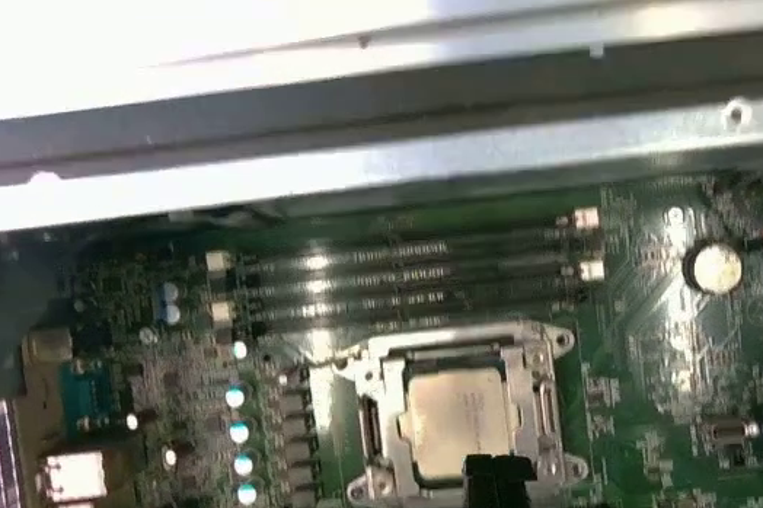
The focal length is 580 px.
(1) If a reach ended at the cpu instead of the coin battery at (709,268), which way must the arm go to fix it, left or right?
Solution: Right.
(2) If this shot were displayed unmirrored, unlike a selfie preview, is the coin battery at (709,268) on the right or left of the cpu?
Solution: Right.
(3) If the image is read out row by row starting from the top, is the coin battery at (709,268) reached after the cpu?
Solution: No.
